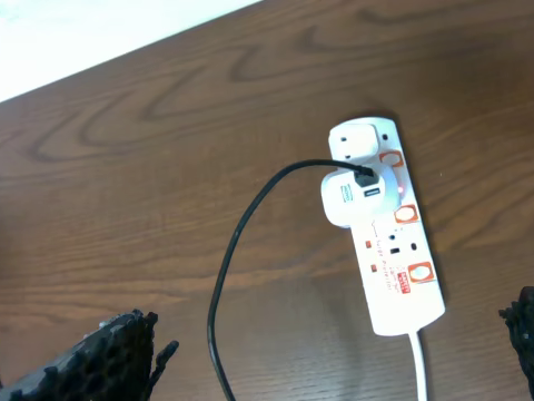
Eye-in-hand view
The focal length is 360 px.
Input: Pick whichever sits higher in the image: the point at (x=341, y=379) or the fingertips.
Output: The fingertips are higher in the image.
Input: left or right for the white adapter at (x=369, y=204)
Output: Right, as far as I can tell.
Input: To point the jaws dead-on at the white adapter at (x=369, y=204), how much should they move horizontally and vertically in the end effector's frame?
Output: The gripper should go 0.043 meters to the right and 0.063 meters down.
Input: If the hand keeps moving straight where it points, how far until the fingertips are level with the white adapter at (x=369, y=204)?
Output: Something like 0.211 meters.
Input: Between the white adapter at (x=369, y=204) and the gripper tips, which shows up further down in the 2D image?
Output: In the 2D image, the gripper tips appear further down.
